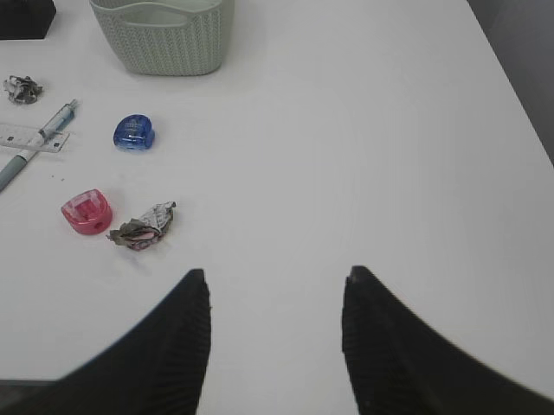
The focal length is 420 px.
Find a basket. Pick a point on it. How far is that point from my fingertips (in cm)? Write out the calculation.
Where the fingertips would meet: pixel (274, 279), depth: about 12.1 cm
Basket: pixel (168, 36), depth: about 46.9 cm
Forward = object depth - fingertip depth = 46.9 - 12.1 = 34.8 cm
Right of the fingertips: about -12.0 cm
Down from the fingertips: about -19.5 cm
Straight-line distance = sqrt(forward^2 + right^2 + down^2) = sqrt(34.8^2 + (-12.0)^2 + (-19.5)^2) = 41.7 cm
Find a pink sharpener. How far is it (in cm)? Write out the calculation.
Pixel: (87, 212)
Edges: (77, 195), (100, 232)
Size in pixels = sqrt((100 - 77)^2 + (232 - 195)^2) = 44 px
Real size: about 4.1 cm
Distance = focal length * real size / size in pixels = 420 * 4.1 / 44 = 39.1 cm
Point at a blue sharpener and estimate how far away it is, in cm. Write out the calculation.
Pixel: (133, 134)
Edges: (115, 131), (153, 131)
Size in pixels = 153 - 115 = 38 px
Real size: about 3.8 cm
Distance = focal length * real size / size in pixels = 420 * 3.8 / 38 = 42.0 cm
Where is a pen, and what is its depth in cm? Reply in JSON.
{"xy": [64, 116], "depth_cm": 47.1}
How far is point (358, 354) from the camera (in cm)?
10.2
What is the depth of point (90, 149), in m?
0.453
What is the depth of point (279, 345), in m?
0.334
